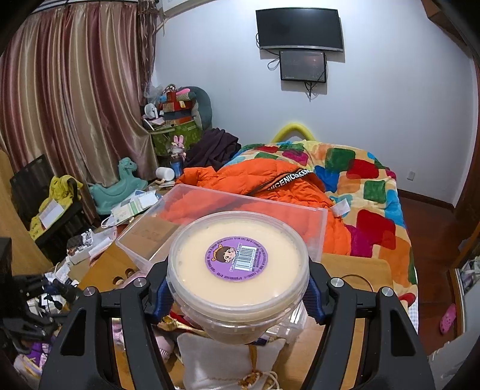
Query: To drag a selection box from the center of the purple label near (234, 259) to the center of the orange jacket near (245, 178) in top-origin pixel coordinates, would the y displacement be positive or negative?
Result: Negative
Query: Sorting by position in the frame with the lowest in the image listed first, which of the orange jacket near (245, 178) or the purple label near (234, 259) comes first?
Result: The purple label
